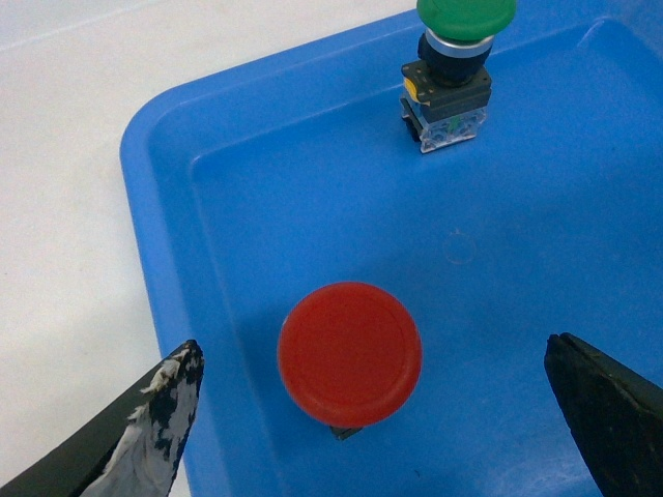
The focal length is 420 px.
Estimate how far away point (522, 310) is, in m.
0.187
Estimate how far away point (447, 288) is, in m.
0.194
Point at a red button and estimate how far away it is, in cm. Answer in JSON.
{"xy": [350, 354], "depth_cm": 11.0}
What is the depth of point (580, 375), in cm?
9.0
